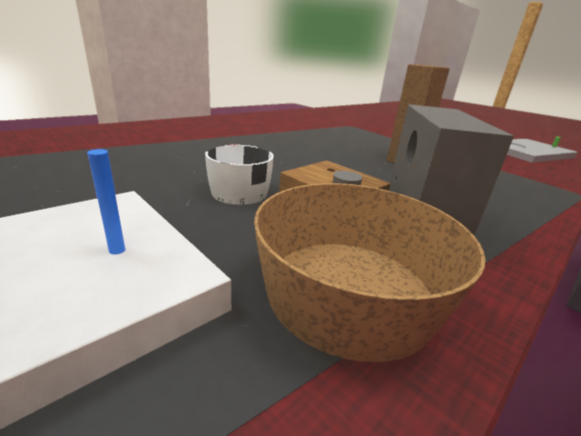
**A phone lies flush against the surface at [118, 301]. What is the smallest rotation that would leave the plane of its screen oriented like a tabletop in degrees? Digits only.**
0

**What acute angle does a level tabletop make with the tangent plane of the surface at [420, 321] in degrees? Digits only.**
80

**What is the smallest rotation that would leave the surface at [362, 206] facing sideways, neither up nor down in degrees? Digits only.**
10

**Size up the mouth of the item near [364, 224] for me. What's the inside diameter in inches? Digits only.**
4.3

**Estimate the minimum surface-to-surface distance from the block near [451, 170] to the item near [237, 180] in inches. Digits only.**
4.3

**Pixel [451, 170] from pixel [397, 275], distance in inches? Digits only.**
2.9

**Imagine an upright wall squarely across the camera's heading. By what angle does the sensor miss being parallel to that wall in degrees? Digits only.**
27

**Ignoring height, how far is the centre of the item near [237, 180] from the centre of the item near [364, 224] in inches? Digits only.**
5.9

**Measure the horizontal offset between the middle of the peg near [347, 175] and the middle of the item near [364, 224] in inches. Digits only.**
3.8

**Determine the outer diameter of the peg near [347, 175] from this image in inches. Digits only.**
0.9

